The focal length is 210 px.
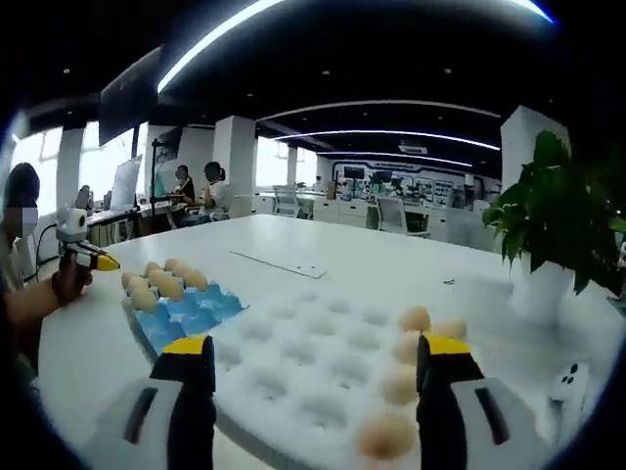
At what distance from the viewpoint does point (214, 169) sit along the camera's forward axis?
2082 mm

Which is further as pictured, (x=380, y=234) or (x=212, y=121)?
(x=212, y=121)

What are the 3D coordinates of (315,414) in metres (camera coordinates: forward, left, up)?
(0.111, 0.001, -0.125)

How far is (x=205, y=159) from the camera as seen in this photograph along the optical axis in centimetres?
411.9

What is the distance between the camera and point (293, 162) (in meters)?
5.373

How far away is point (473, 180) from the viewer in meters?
3.793

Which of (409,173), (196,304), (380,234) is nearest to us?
(196,304)

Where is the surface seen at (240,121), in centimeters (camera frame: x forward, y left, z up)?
(369.0, 165.7, 261.9)

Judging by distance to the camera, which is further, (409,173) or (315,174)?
(315,174)

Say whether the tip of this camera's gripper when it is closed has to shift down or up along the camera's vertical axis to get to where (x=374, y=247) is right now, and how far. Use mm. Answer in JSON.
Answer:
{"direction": "up", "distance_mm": 41}

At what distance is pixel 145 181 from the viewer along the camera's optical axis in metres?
3.028

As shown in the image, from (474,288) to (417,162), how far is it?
5462 mm

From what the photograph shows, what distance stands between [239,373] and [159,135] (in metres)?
2.364

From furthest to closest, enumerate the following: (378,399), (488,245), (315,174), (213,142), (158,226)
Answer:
(315,174) → (213,142) → (158,226) → (488,245) → (378,399)

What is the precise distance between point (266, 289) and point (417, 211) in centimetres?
244.3

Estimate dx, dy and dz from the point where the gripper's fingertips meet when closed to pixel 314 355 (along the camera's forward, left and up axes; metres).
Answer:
(0.047, 0.013, -0.052)

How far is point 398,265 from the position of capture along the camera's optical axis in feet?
1.662

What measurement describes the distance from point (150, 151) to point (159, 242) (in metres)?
4.229

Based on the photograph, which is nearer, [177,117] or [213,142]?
[177,117]

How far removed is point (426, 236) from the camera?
2.040m

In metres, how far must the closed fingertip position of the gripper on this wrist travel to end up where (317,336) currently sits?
0.088

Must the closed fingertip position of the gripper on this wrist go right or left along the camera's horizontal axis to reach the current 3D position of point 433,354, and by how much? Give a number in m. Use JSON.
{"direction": "right", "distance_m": 0.042}

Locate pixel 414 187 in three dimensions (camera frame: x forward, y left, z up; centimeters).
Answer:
(477.6, -252.1, 143.0)

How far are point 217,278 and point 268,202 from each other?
3.077 metres

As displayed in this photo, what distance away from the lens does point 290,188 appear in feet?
9.879

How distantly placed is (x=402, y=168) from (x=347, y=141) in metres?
1.718

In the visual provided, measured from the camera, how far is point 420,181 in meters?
4.838
